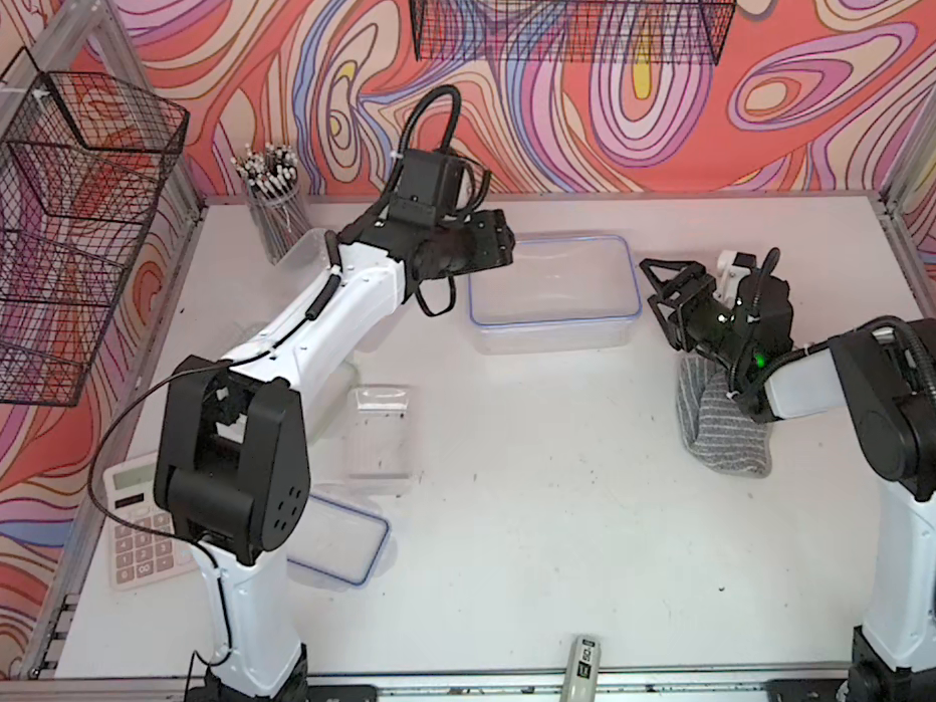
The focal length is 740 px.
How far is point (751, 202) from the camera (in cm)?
124.6
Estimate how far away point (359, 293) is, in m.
0.602
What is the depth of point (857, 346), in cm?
60.8
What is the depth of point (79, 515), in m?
0.936
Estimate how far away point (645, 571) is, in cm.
85.5
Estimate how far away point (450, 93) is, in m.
0.757
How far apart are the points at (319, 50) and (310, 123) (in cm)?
13.2
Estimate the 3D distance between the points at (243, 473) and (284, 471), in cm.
2.7
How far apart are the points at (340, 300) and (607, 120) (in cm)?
69.1
